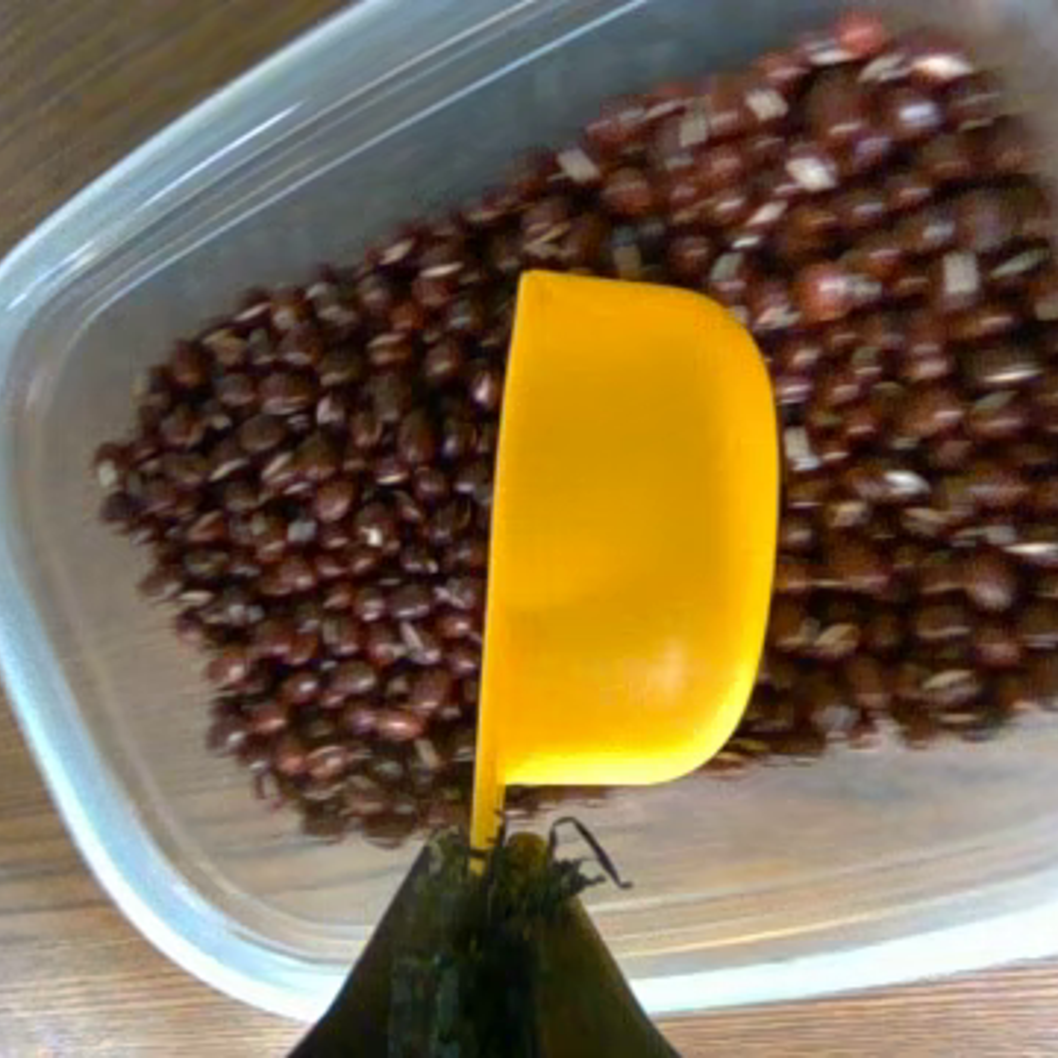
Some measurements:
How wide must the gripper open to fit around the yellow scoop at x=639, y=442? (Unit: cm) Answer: 2.9 cm
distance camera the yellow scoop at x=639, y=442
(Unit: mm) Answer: 95 mm
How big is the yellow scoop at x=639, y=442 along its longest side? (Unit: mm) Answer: 54 mm
